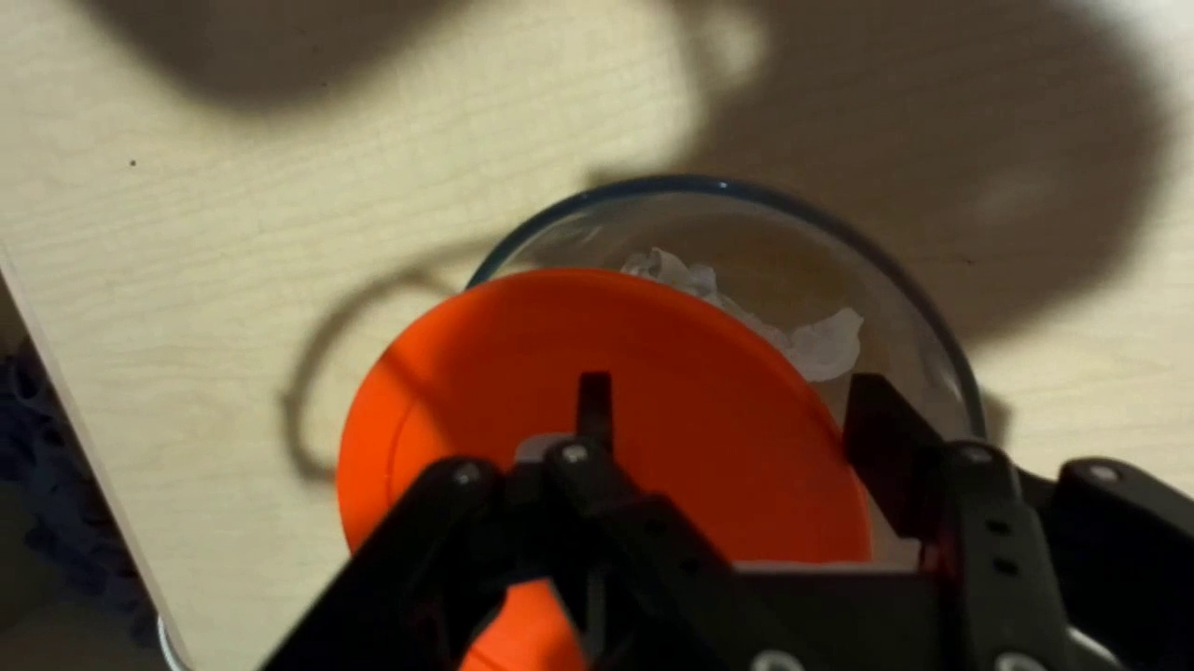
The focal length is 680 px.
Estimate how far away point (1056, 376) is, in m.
0.220
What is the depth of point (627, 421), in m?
0.159
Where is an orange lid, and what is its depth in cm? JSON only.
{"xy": [728, 439], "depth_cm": 15.6}
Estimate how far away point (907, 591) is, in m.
0.092
